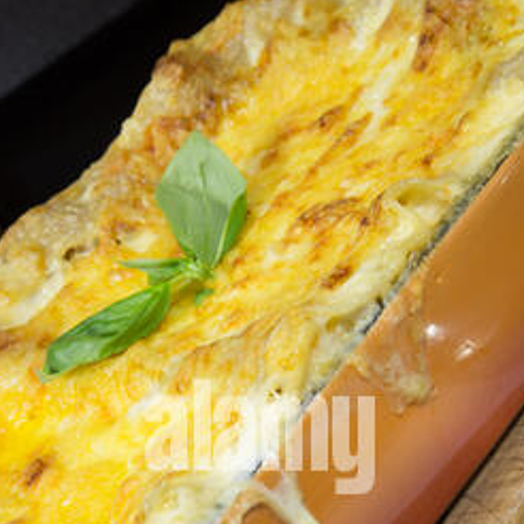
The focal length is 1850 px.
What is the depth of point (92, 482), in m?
0.576
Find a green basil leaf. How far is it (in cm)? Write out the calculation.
Location: (203, 199)
Endpoints: (192, 133), (214, 267)
Apparent span = sqrt((214 - 192)^2 + (267 - 133)^2) = 136 px
Real span: about 4.6 cm
Distance from the camera = focal length * real span / apparent span = 1850 * 4.6 / 136 = 62.6 cm
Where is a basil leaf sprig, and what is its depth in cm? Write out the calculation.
Location: (203, 246)
Endpoints: (47, 380), (233, 165)
Apparent span = sqrt((233 - 47)^2 + (380 - 165)^2) = 284 px
Real span: about 9.5 cm
Distance from the camera = focal length * real span / apparent span = 1850 * 9.5 / 284 = 61.9 cm
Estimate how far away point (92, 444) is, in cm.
59.4
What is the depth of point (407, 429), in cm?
55.9
